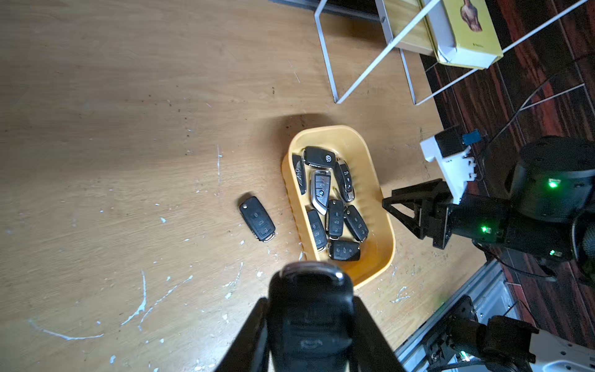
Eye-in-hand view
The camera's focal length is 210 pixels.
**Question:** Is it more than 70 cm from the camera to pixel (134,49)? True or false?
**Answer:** false

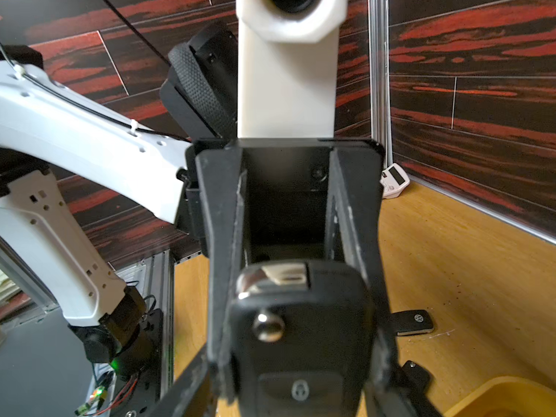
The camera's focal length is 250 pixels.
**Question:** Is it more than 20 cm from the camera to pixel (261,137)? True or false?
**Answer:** false

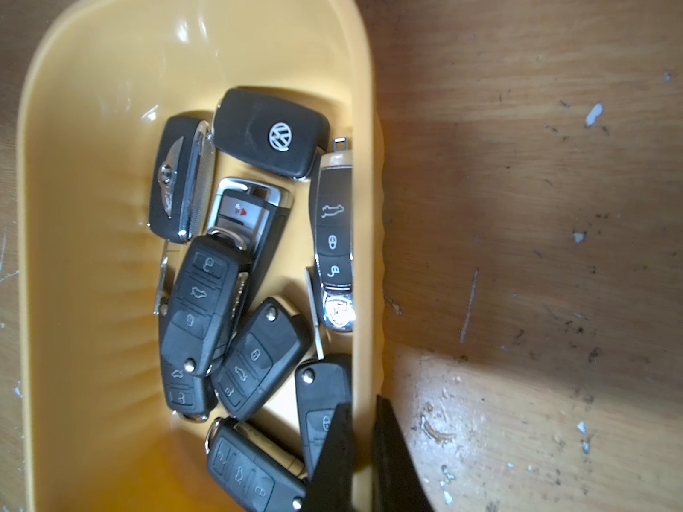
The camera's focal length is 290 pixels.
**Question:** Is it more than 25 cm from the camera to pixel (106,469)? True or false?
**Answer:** false

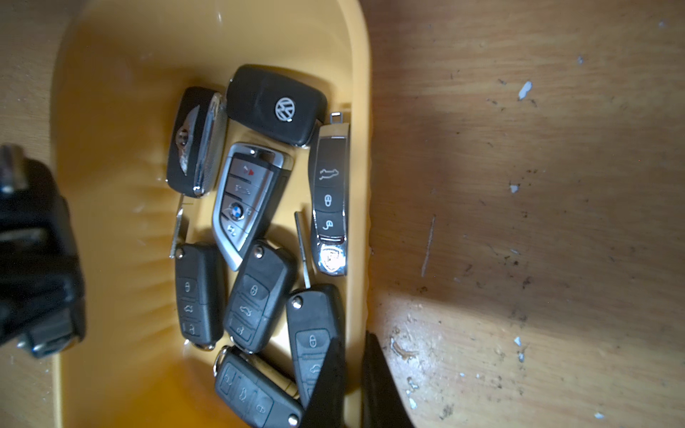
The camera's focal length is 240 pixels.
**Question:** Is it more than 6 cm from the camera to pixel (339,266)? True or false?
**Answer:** true

